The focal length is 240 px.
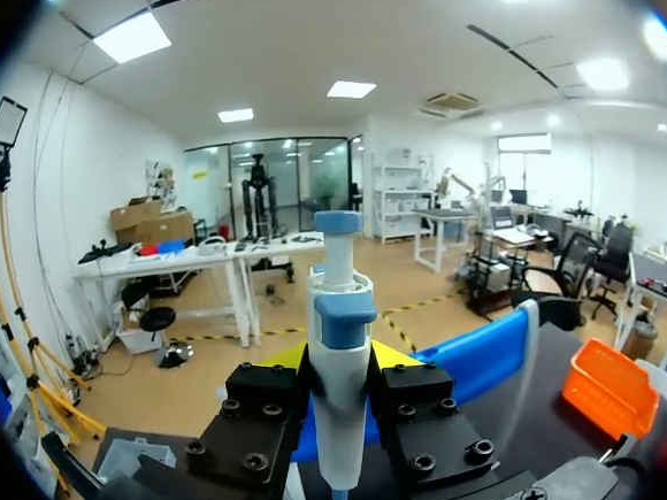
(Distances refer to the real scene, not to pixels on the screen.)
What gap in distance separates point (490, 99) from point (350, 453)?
173.04 inches

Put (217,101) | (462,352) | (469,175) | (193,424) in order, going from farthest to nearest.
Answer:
(469,175) → (217,101) → (193,424) → (462,352)

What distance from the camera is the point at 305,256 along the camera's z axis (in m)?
3.959

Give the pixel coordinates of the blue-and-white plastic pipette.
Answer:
[343,308]

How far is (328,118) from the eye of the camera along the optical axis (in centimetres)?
472.9

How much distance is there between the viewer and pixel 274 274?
3.268 meters

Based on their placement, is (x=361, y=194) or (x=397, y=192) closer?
(x=397, y=192)

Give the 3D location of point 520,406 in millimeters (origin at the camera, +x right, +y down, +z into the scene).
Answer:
(230, 193, 187)

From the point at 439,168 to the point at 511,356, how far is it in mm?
5366

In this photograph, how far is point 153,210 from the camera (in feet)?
9.071

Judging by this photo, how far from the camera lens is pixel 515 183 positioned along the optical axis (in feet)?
15.209

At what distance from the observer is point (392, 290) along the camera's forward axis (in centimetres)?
259.7

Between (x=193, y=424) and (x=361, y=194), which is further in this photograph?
(x=361, y=194)

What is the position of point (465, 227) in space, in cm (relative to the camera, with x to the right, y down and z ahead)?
(258.2, -45.7, 430.1)

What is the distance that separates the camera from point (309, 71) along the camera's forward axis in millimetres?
2477

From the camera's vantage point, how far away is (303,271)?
329.4 cm

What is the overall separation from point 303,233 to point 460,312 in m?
1.592

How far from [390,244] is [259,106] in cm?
345.2
